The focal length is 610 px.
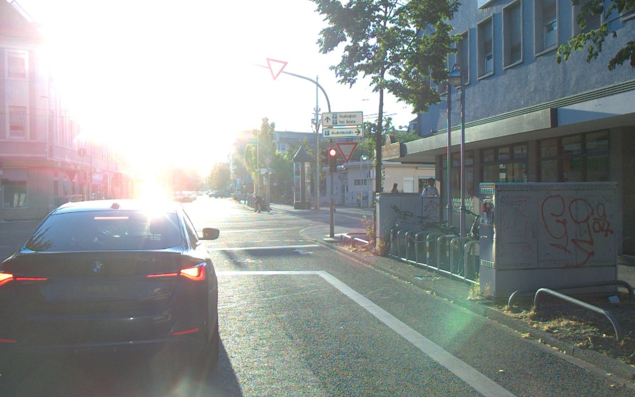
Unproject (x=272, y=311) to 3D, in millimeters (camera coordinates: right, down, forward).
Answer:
(-603, 1428, 8112)

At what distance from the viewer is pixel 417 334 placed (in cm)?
697

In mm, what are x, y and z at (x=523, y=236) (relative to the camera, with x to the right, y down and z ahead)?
(3001, 522, 8927)

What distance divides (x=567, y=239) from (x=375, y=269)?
472 centimetres

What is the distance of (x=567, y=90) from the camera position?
1552 cm

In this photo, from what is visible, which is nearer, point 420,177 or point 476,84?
point 476,84

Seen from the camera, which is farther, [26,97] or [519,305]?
[26,97]

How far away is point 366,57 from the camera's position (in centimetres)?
1572

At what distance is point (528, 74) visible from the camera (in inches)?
682

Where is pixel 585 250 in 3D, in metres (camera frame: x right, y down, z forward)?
(3.99, 0.73, 9.11)

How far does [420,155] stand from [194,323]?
2078 cm

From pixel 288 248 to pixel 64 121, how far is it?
33.9 metres

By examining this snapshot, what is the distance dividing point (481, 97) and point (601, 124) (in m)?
7.26

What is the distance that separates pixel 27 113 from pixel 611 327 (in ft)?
133

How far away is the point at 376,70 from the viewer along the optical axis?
15.7m

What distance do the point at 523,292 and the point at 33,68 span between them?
39.4m

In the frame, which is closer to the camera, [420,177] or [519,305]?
[519,305]

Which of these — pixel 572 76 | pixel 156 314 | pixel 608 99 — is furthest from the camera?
pixel 572 76

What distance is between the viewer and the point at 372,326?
7.30 metres

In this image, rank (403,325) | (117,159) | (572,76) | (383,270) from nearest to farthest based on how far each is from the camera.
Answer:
(403,325), (383,270), (572,76), (117,159)

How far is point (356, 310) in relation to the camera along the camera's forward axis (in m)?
8.23

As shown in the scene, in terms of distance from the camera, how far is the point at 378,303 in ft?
28.9

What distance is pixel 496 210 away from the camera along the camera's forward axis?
29.3ft
